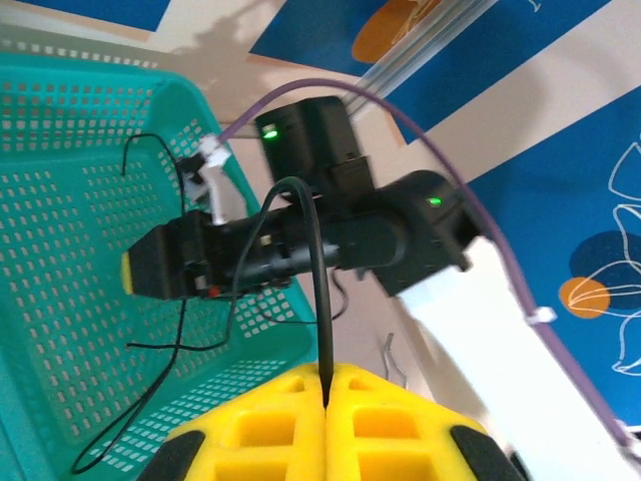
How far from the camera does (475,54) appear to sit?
599 mm

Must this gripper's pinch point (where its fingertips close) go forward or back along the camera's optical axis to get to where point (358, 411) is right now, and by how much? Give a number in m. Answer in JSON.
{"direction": "back", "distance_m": 0.022}

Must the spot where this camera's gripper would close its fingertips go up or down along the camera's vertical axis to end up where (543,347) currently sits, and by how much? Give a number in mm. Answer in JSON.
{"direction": "down", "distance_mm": 31}

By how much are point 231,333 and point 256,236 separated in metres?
0.204

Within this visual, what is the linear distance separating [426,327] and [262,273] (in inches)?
4.94

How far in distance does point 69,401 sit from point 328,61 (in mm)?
540

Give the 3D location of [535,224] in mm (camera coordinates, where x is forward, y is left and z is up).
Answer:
(590, -323, 22)

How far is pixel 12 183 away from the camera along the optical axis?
1.241ft

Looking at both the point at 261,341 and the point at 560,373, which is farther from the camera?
the point at 261,341

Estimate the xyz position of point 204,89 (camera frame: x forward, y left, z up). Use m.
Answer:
(0.533, 0.158, 0.204)

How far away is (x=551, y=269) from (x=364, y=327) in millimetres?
295

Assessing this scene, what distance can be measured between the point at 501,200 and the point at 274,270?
456 millimetres

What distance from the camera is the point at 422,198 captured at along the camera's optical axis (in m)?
0.234

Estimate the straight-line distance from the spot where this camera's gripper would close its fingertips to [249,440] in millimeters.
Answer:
27

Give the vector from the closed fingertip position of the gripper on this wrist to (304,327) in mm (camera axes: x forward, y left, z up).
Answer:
(322, 19, -57)

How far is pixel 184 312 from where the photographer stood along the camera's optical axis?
43.3cm

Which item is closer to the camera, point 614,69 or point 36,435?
point 36,435

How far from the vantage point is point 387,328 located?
0.653m

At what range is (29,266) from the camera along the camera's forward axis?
361mm

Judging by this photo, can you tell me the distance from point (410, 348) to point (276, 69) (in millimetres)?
493

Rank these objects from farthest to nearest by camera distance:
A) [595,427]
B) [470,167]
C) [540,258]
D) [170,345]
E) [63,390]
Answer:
[470,167] > [540,258] > [170,345] > [63,390] > [595,427]

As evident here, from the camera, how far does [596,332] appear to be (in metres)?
0.564

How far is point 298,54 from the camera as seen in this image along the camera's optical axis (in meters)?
0.554

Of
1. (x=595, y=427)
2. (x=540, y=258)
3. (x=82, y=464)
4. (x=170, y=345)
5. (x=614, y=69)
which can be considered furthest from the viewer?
(x=540, y=258)

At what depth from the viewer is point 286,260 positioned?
0.295 meters

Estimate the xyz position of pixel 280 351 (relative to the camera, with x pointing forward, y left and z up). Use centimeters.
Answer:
(41.9, 4.3, -11.8)

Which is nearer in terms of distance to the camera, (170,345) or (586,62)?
(170,345)
